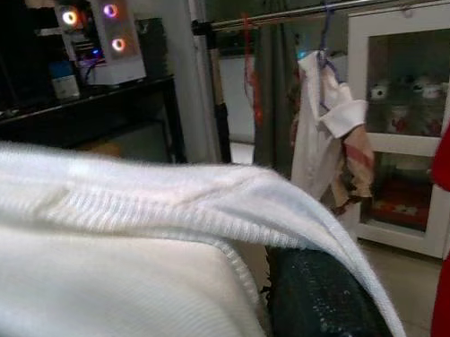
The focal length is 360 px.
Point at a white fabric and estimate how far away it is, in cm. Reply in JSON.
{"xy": [325, 143], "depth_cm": 62.1}
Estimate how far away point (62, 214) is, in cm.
7.1
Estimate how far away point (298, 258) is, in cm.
7.0
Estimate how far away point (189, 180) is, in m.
0.07
